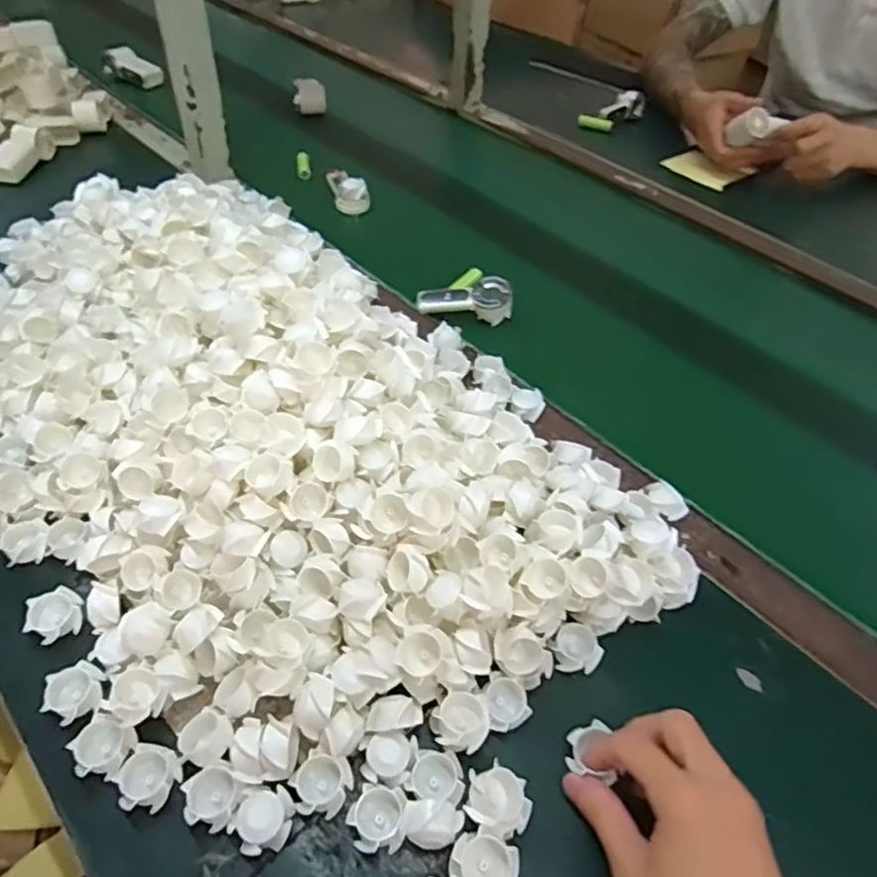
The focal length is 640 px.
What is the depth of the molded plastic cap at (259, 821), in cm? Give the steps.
Edge pixels: (258, 788), (258, 855)
Physical span ~ 3.5 cm
Span in pixels = 855 - 788 = 67 px
Distance = focal length * physical span / span in pixels = 640 * 3.5 / 67 = 33.4 cm
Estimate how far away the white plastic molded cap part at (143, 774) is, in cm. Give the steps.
Edge pixels: (168, 748), (124, 810)
Physical span ~ 4.2 cm
Span in pixels = sqrt((168 - 124)**2 + (810 - 748)**2) = 76 px
Distance = focal length * physical span / span in pixels = 640 * 4.2 / 76 = 35.4 cm
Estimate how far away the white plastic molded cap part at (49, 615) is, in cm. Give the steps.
Edge pixels: (25, 615), (83, 615)
Physical span ~ 3.7 cm
Span in pixels = 83 - 25 = 58 px
Distance = focal length * physical span / span in pixels = 640 * 3.7 / 58 = 40.8 cm
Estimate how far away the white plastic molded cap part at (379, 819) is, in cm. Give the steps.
Edge pixels: (372, 784), (372, 854)
Physical span ~ 3.7 cm
Span in pixels = 854 - 784 = 70 px
Distance = focal length * physical span / span in pixels = 640 * 3.7 / 70 = 33.8 cm
